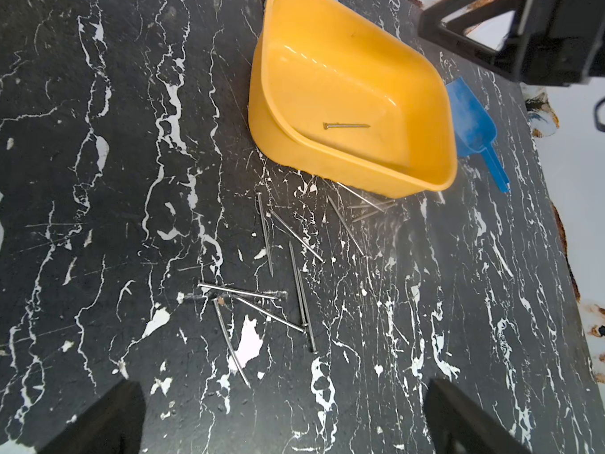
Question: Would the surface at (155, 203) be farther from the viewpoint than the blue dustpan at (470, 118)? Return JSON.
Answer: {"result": false}

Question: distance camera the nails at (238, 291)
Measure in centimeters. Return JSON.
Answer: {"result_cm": 24.8}

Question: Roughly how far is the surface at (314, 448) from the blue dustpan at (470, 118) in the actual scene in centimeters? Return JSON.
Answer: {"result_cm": 50.3}

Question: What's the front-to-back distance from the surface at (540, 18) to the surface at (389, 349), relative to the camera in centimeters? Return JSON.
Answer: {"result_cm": 13.0}

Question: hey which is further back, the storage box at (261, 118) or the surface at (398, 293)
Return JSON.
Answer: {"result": "surface at (398, 293)"}

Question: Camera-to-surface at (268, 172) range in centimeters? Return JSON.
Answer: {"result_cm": 29.2}

